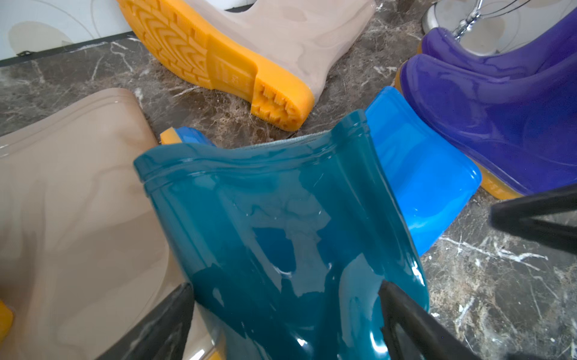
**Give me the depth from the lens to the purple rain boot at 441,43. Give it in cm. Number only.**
31.9

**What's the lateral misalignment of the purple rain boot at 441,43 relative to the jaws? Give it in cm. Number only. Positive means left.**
-24.7

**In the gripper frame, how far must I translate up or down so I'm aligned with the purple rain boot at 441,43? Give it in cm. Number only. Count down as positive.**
-12.5

